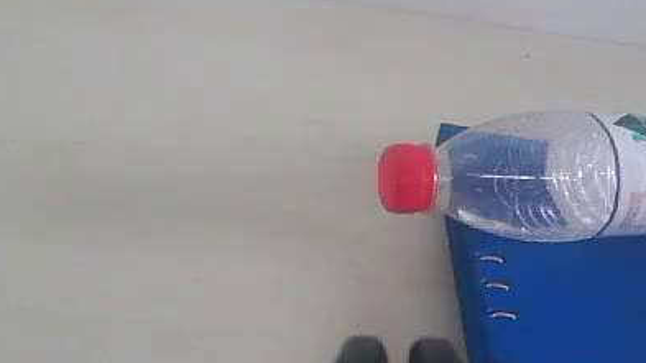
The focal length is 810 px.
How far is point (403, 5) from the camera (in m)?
0.665
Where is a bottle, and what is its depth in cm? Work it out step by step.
Pixel: (566, 174)
Opposite edges: (597, 114), (597, 235)
Span in the image = 235 − 114 = 121 px
Physical span ≈ 5.2 cm
Depth = focal length × physical span ÷ span in the image = 810 × 5.2 ÷ 121 = 34.8 cm
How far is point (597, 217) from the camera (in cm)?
33.6
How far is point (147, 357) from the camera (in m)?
0.340
